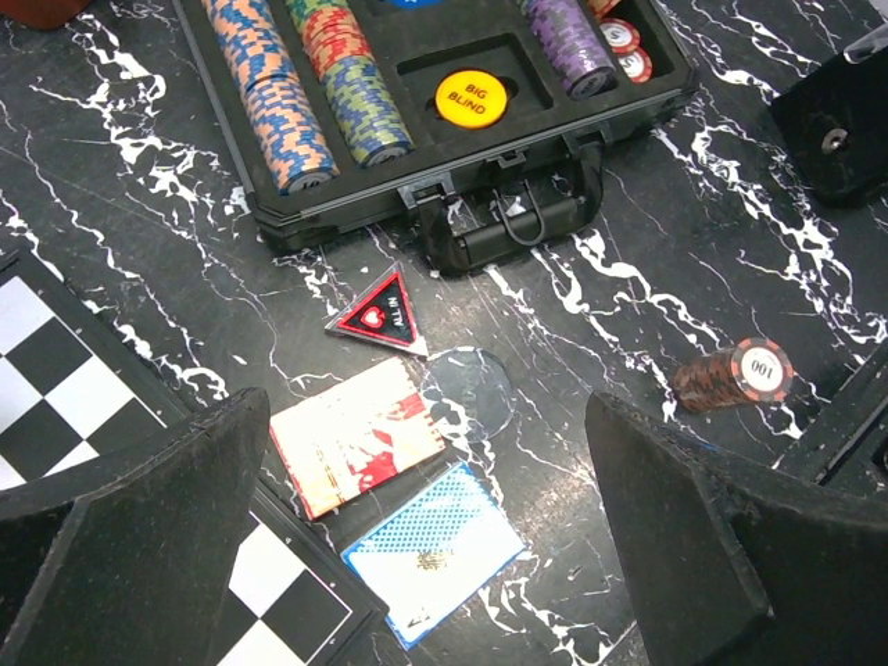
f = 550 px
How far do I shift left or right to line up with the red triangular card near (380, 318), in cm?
left 3.4 cm
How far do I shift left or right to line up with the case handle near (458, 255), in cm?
right 1.8 cm
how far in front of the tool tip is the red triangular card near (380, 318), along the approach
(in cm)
16.1 cm
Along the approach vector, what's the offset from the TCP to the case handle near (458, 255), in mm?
196 mm
